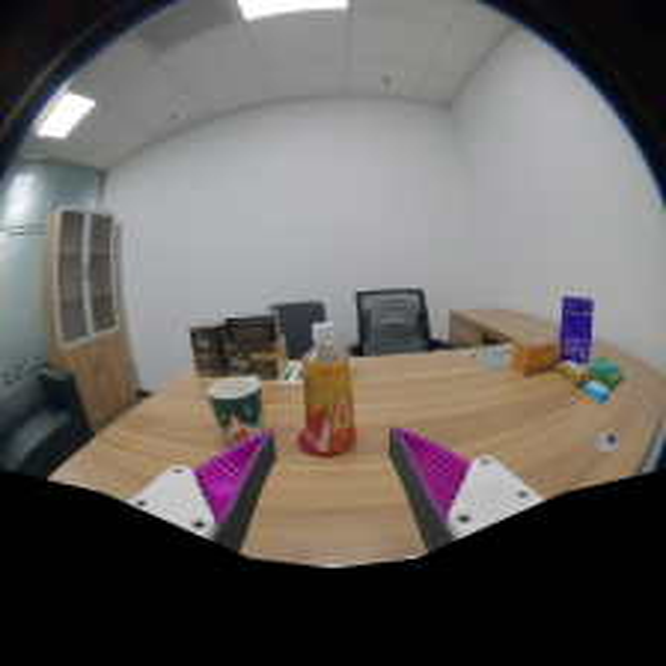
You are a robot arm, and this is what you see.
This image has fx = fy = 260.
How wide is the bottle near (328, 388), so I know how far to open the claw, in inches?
2.5 in

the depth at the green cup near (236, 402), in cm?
34.9 cm

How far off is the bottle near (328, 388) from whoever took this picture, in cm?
33.4 cm

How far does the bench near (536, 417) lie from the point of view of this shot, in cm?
34.5 cm

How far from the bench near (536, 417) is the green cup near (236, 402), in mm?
517 mm

